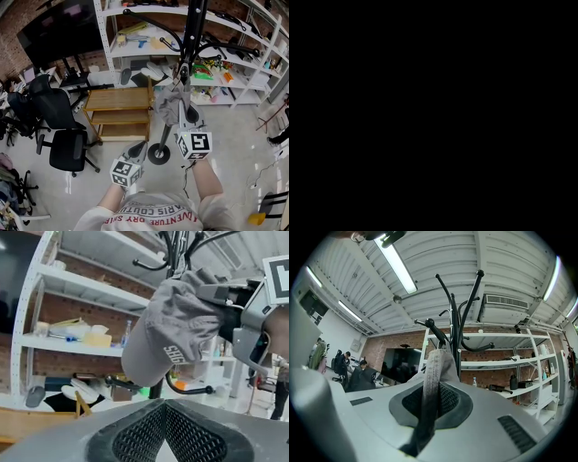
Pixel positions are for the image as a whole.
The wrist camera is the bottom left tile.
The distance between the lens and the point at 150,273 is 1.38 m.
The point at 114,329 sits 1.63 m from the camera.
The camera sees the point at 55,328 at a depth of 0.95 m.
The depth of the point at 228,384 is 2.28 m.
The distance from the point at 93,317 to the point at 79,358 is 0.46 m.
The point at 79,358 lies at roughly 1.46 m from the camera.
Out of the point at 247,276 and the point at 93,317, closest to the camera is the point at 93,317.
